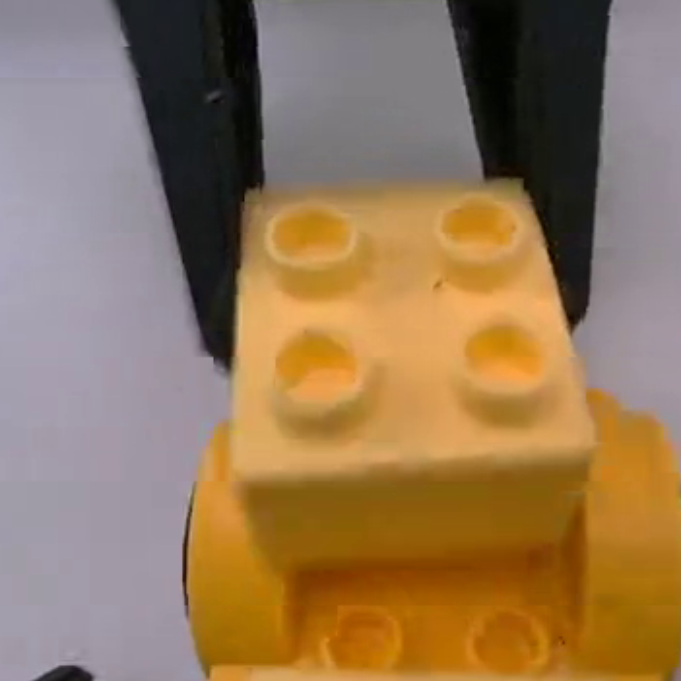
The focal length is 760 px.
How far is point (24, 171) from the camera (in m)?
0.176
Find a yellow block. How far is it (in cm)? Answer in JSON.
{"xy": [412, 418], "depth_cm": 6.6}
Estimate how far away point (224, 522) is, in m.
0.077
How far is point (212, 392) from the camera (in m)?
0.136
